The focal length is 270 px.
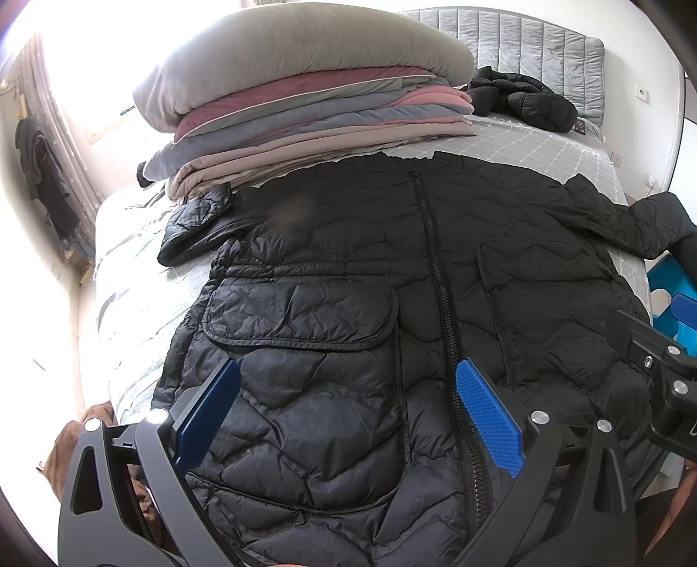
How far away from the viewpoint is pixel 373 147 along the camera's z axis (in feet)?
1.984

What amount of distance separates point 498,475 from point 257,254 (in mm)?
353

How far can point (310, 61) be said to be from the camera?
17.32 inches

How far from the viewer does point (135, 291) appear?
0.364 m

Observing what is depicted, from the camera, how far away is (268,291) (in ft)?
0.904

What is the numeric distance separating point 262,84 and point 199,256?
1.389 feet

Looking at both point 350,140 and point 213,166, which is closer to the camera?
point 213,166

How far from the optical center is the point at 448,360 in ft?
0.725

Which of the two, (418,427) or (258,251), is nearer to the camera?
(418,427)

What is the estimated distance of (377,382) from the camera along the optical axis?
20.0 centimetres

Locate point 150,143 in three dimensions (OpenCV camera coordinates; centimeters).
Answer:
(-116.0, -84.6, 109.4)

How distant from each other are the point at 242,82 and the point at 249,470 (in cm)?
67.0

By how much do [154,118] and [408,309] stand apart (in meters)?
0.665

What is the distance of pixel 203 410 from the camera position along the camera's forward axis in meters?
0.075

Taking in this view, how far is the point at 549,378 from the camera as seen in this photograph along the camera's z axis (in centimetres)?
17.3

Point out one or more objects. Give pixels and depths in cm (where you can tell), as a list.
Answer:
- grey pillow [305,43]
- large black quilted puffer jacket [349,279]
- grey bed [545,148]: 58.2 cm

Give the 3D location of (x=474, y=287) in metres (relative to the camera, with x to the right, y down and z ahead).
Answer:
(0.137, 0.001, 0.266)
